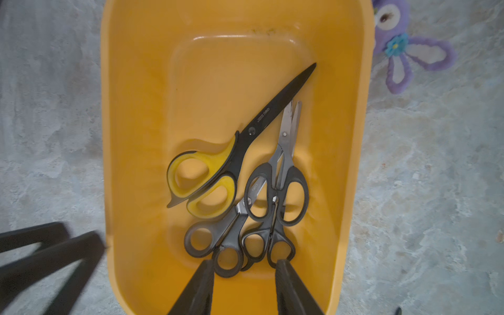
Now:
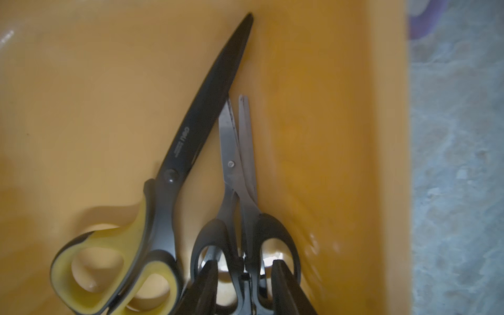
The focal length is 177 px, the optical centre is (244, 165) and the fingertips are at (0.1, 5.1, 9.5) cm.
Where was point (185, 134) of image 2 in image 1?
[266, 111]
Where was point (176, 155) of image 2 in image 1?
[258, 121]
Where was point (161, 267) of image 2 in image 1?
[229, 181]
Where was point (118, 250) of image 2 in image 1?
[210, 163]
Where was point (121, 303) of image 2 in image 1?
[199, 196]
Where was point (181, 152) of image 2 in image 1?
[261, 120]
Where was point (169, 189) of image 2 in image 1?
[247, 139]
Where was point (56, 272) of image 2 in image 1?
[172, 166]
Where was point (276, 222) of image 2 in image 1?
[300, 173]
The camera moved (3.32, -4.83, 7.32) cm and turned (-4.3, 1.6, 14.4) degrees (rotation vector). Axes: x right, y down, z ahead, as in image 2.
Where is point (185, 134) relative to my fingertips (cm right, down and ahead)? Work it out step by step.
Same point in image 1: (266, 111)
Lens distortion: small
Without the rotation = (266, 111) rotated by (4.3, -1.6, -14.4) degrees = (245, 93)
Parallax in x = 245 - 185 = 60 px
Pixels from centre = 245 - 244 = 1 px
Depth = (focal length * move right - pixels from centre * move ahead) / parallax = (177 * 3.32 - 1 * 7.32) / 60 = (587.64 - 7.32) / 60 = 580.32 / 60 = 9.7 cm
Right of the camera = (x - centre x) * depth / focal length = (185 - 244) * 9.7 / 177 = -3.2 cm
Down from the camera = (y - centre y) * depth / focal length = (134 - 165) * 9.7 / 177 = -1.7 cm
Offset = (right, down, depth) - fingertips = (-3.2, -1.7, 9.7) - (0.1, 5.1, 9.5) = (-3.3, -6.8, 0.2) cm
Is that point where the fingertips would close? no
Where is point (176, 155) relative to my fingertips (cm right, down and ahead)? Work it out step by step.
Same point in image 1: (258, 121)
Lens distortion: small
Without the rotation = (258, 121) rotated by (4.3, -1.6, -14.4) degrees = (240, 105)
Parallax in x = 240 - 176 = 64 px
Pixels from centre = 240 - 244 = -4 px
Depth = (focal length * move right - pixels from centre * move ahead) / parallax = (177 * 3.32 - (-4) * 7.32) / 64 = (587.64 - (-29.28)) / 64 = 616.92 / 64 = 9.6 cm
Right of the camera = (x - centre x) * depth / focal length = (176 - 244) * 9.6 / 177 = -3.7 cm
Down from the camera = (y - centre y) * depth / focal length = (155 - 165) * 9.6 / 177 = -0.5 cm
Offset = (right, down, depth) - fingertips = (-3.7, -0.5, 9.6) - (0.1, 5.1, 9.5) = (-3.8, -5.6, 0.1) cm
Is that point where the fingertips would close? no
